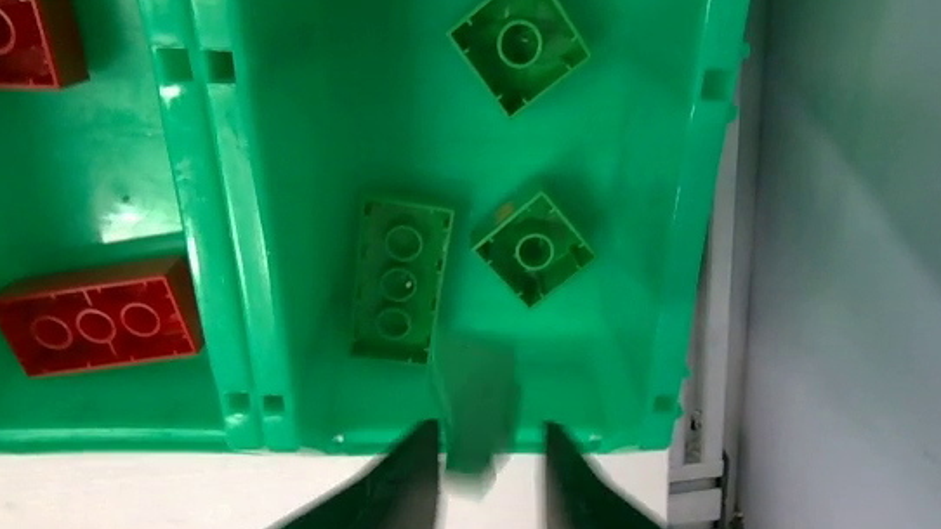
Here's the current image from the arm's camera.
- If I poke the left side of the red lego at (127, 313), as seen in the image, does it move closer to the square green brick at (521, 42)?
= yes
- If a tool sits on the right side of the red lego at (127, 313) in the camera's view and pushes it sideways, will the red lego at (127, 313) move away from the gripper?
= yes
